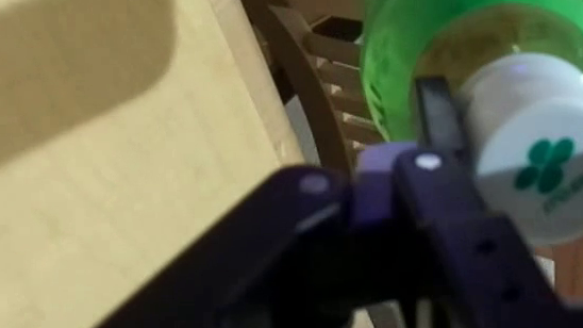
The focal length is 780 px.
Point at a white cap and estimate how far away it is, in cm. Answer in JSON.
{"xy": [545, 132], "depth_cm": 14.2}
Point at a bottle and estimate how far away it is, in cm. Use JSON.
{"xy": [483, 15], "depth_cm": 17.6}
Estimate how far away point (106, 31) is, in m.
0.399
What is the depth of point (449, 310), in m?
0.091
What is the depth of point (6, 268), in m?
0.391
